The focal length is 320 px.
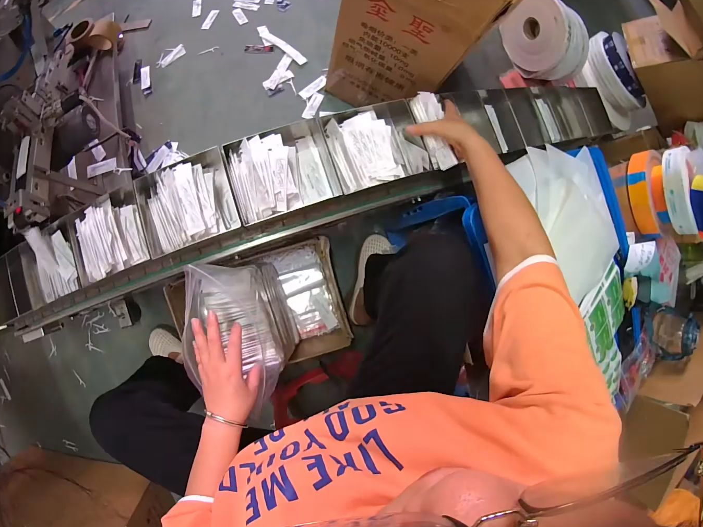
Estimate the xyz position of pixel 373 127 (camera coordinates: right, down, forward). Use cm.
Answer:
(3.5, -20.9, 46.6)

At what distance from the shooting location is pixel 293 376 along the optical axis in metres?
0.78

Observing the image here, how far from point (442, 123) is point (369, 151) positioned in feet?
0.40

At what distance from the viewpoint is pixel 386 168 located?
48.3 centimetres

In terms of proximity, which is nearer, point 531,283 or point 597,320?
point 531,283

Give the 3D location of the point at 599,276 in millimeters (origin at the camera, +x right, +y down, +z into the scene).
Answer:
(495, 27, 500)

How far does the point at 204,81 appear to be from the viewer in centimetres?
76.3

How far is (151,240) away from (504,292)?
0.51 m

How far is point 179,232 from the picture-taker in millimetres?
428

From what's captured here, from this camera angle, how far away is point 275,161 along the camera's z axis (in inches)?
17.11

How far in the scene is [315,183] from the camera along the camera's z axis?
20.60 inches

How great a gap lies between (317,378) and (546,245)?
0.62 metres

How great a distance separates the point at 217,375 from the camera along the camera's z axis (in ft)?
1.24

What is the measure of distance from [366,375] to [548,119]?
2.288 ft

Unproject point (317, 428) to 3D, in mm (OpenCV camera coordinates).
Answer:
(-37, 186, 328)

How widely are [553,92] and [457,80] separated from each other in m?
0.45

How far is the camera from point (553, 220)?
1.490 ft

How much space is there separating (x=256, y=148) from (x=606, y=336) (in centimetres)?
74.0

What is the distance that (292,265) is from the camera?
2.535 ft
